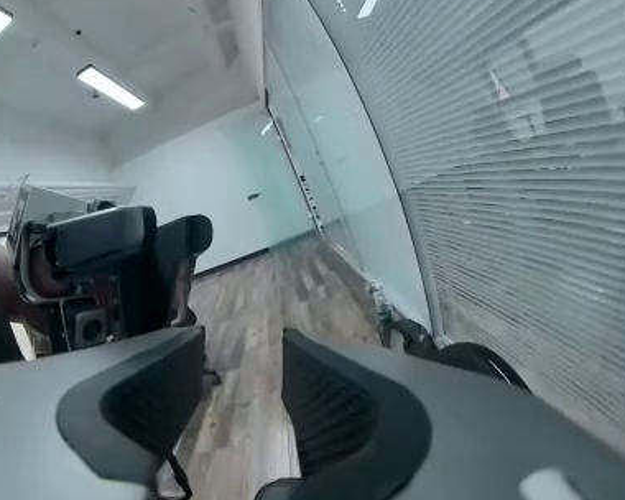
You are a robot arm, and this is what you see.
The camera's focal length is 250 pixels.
Q1. Estimate how far from the lens the spot at (323, 134) is.
A1. 5.8 feet

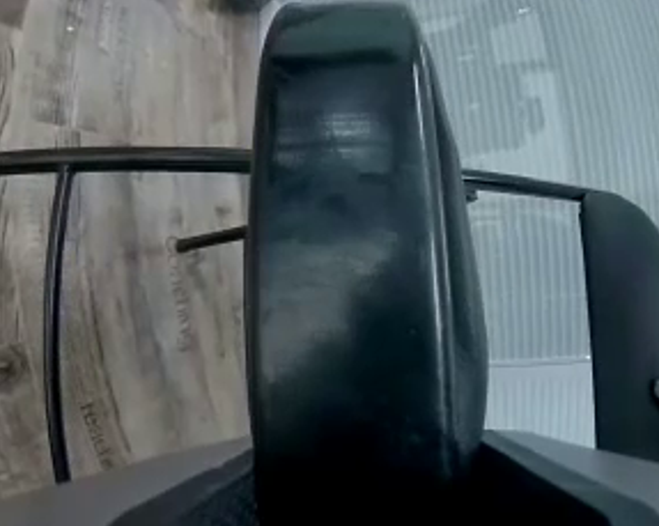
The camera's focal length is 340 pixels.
Q2. Estimate how far from the lens the spot at (510, 228) is.
A2. 2.4 feet

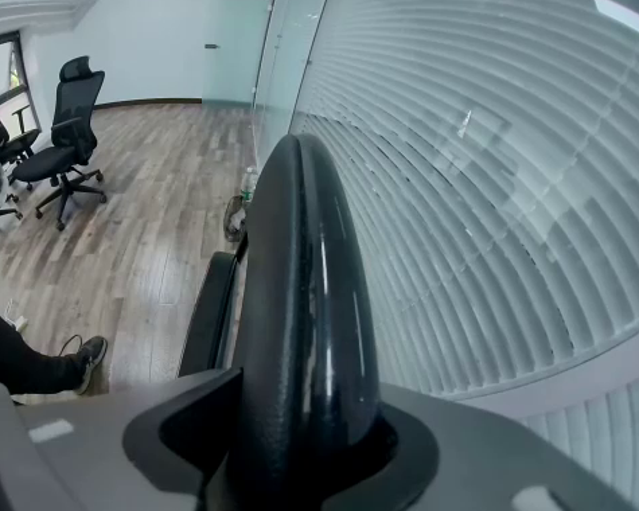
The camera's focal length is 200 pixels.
Q3. Estimate how far from the lens the spot at (415, 183) is.
A3. 1.1 feet

